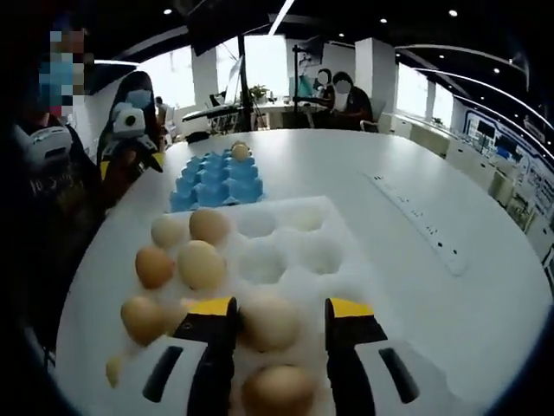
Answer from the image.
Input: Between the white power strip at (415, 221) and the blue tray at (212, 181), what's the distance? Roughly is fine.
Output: 0.33 m.
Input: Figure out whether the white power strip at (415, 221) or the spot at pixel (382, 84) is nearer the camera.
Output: The white power strip at (415, 221).
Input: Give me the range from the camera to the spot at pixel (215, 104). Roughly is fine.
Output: 2.07 m.
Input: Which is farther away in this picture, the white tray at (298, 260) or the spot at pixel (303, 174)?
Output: The spot at pixel (303, 174).
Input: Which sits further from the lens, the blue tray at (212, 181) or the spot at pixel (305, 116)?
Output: The spot at pixel (305, 116).
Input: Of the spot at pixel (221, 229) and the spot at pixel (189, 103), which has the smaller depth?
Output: The spot at pixel (221, 229).
